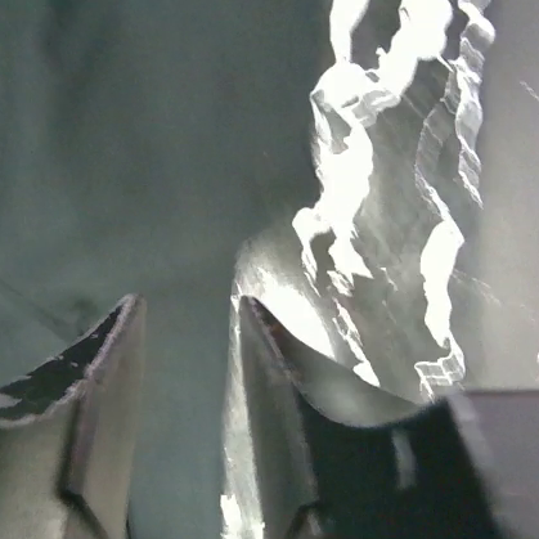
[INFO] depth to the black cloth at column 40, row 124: 205 mm
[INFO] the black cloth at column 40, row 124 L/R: left
